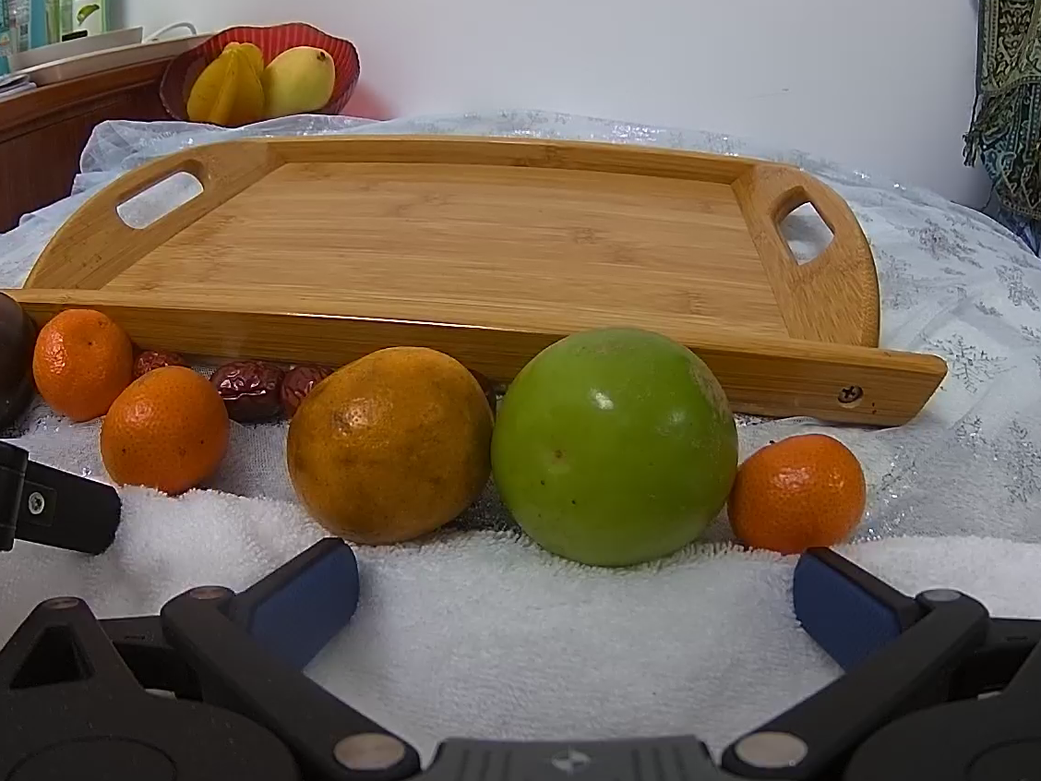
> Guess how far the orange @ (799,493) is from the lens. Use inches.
~5.9 in
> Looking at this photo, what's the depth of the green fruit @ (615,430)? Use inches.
~5.4 in
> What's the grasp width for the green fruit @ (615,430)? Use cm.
~5.4 cm
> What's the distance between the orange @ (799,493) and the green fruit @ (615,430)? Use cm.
~4.8 cm
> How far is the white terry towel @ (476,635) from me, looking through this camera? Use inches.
~5.1 in
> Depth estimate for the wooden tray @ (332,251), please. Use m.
~0.285 m
